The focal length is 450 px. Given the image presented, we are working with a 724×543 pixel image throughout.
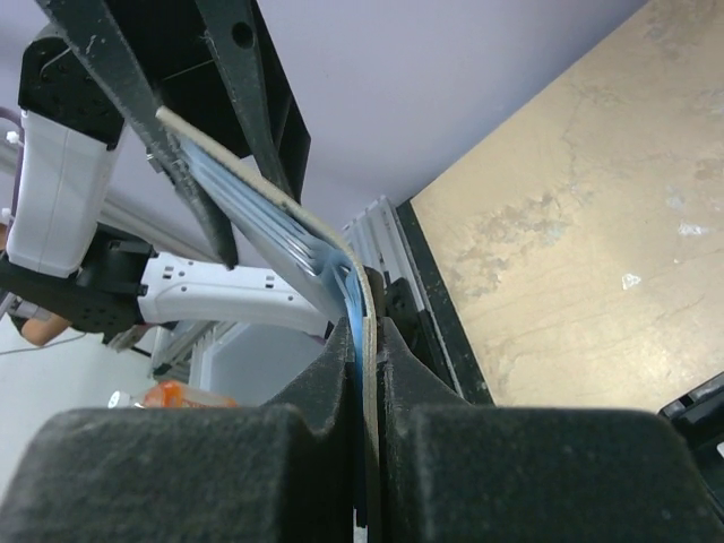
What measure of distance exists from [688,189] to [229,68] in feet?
1.491

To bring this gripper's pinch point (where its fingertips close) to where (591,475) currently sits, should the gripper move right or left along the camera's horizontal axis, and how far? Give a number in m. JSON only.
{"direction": "right", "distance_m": 0.017}

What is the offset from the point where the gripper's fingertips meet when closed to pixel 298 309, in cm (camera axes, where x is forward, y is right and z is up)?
(32.3, -7.5, -1.8)

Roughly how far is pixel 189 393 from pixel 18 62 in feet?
1.638

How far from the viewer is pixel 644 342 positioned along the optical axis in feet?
1.311

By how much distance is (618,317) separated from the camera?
425 millimetres

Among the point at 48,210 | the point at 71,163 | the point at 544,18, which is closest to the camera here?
the point at 71,163

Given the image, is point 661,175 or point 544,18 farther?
point 544,18

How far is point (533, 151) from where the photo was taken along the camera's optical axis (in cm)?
59.9

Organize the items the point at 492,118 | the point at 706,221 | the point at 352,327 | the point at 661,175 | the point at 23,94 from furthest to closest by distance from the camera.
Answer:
the point at 492,118 → the point at 661,175 → the point at 706,221 → the point at 23,94 → the point at 352,327

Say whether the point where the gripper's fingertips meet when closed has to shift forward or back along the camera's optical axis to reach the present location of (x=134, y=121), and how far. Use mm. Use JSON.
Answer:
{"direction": "forward", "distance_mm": 21}

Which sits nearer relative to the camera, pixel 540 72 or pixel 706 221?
pixel 706 221

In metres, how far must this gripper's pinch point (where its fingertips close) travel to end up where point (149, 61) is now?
0.135

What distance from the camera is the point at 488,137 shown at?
677mm

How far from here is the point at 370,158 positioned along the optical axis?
2.346 feet

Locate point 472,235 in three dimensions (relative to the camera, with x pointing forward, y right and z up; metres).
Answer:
(0.608, 0.140, 0.057)

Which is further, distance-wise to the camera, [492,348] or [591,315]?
[492,348]

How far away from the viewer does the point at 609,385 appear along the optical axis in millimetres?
403

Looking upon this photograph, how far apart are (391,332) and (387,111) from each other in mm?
592

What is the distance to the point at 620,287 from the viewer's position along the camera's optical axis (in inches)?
17.18

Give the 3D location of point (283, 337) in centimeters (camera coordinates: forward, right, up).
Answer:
(80.9, -15.7, -10.9)

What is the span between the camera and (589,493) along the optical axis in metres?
0.031

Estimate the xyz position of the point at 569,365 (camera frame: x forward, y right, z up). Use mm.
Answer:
(436, 198, -87)

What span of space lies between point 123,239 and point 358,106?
367 millimetres

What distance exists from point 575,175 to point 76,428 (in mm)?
584

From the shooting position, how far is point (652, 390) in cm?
37.7

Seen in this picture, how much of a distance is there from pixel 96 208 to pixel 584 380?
18.06 inches
